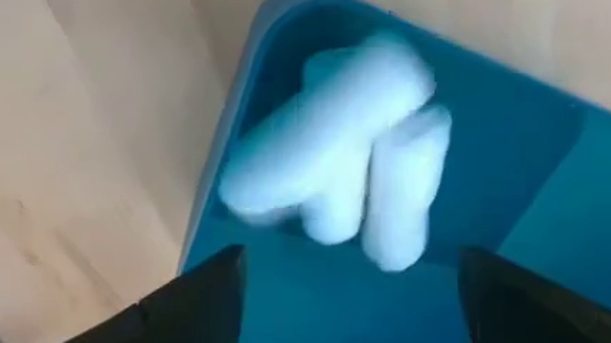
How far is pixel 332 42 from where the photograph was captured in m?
0.175

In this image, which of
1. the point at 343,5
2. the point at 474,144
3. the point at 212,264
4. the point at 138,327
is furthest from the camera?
the point at 474,144

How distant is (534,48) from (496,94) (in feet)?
0.081

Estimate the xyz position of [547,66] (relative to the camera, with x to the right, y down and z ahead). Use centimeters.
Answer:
(10.7, -4.6, 20.3)

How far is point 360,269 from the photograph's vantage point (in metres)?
0.213

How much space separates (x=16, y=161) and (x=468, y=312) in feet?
0.585

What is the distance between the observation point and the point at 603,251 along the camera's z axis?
198 mm

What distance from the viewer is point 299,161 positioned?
0.139 m

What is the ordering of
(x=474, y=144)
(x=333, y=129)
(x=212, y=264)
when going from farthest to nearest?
(x=474, y=144)
(x=333, y=129)
(x=212, y=264)

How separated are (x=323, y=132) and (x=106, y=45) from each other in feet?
0.301

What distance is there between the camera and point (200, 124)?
0.192 meters

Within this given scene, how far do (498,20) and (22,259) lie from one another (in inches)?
9.09

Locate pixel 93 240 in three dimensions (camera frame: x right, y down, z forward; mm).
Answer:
(-96, 31, 212)

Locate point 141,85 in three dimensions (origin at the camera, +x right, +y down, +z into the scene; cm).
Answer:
(-6.3, -3.3, 18.1)

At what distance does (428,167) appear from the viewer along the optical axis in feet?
0.494

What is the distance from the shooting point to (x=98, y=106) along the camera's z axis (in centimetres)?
18.2

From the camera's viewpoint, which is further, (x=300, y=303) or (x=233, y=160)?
(x=300, y=303)

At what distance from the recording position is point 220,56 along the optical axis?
180 mm

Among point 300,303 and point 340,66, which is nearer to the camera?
point 340,66

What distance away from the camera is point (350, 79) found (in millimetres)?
133

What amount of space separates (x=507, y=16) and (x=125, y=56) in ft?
0.495

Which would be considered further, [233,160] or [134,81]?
[134,81]
